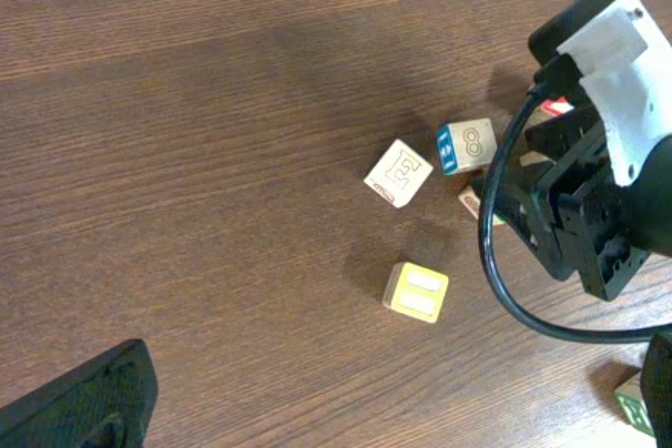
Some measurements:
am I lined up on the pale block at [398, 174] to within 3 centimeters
No
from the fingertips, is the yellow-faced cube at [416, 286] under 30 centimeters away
Yes
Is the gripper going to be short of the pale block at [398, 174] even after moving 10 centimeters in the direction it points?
Yes
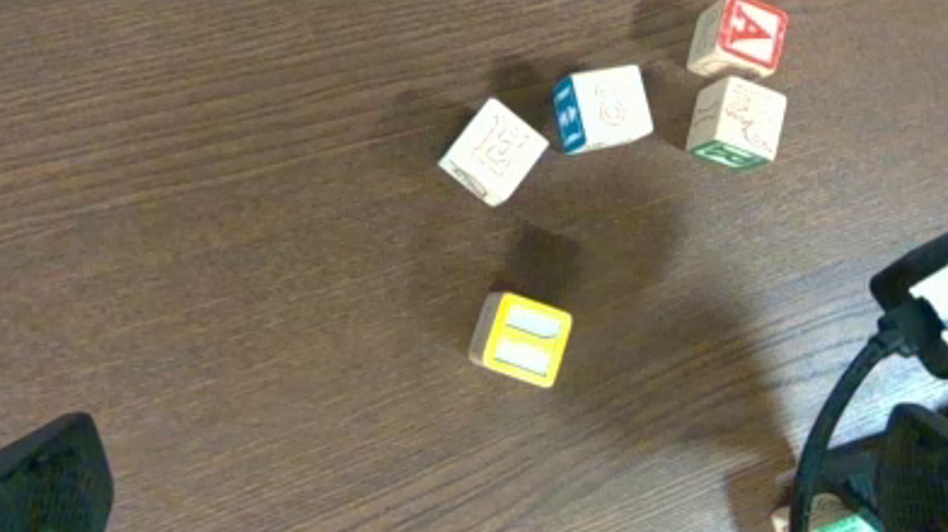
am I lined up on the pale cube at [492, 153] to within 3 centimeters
No
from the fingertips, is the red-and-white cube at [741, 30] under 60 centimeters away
Yes
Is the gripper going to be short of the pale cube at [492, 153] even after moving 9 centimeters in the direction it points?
Yes
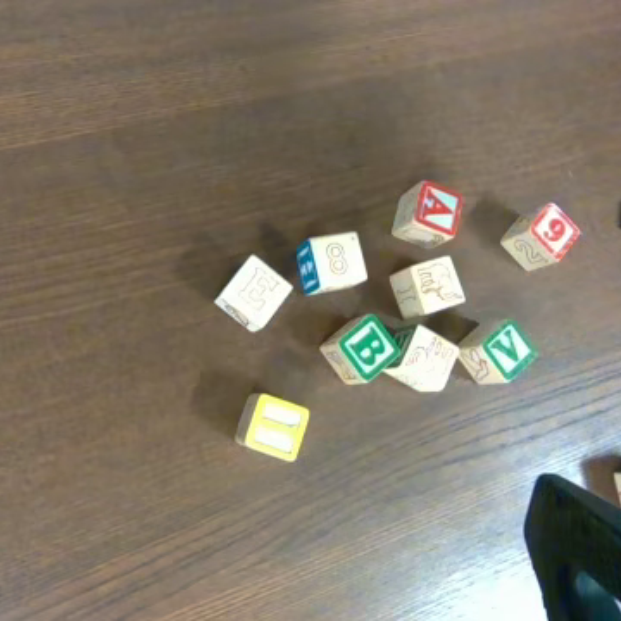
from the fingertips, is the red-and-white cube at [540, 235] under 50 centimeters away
Yes
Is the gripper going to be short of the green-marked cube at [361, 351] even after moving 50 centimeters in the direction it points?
No
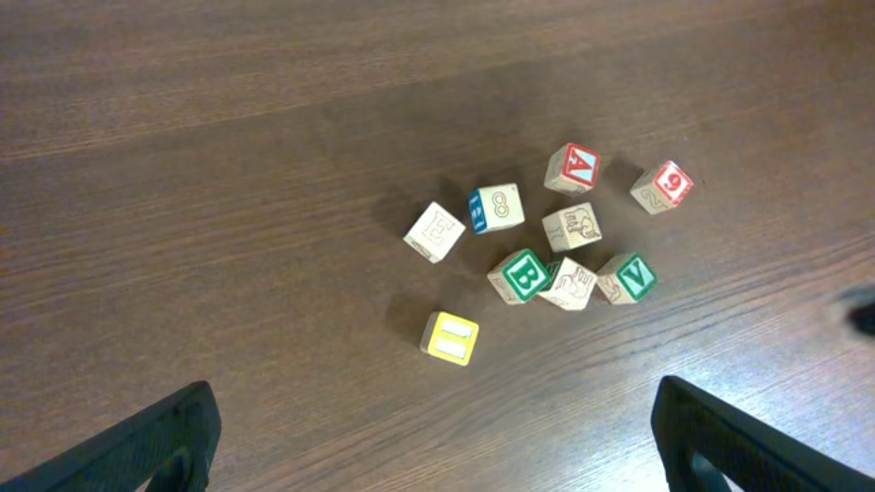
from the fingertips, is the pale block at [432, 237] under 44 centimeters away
Yes
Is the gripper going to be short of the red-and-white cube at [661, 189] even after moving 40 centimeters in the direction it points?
No
